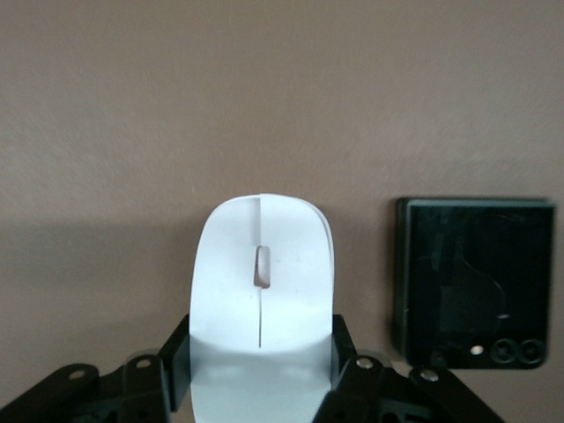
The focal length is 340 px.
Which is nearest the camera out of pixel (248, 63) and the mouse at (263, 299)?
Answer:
mouse at (263, 299)
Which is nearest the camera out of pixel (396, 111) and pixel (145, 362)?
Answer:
pixel (145, 362)
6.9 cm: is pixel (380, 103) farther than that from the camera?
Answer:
yes
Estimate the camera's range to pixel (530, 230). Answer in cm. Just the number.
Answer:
15
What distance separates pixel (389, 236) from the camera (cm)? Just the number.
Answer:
17
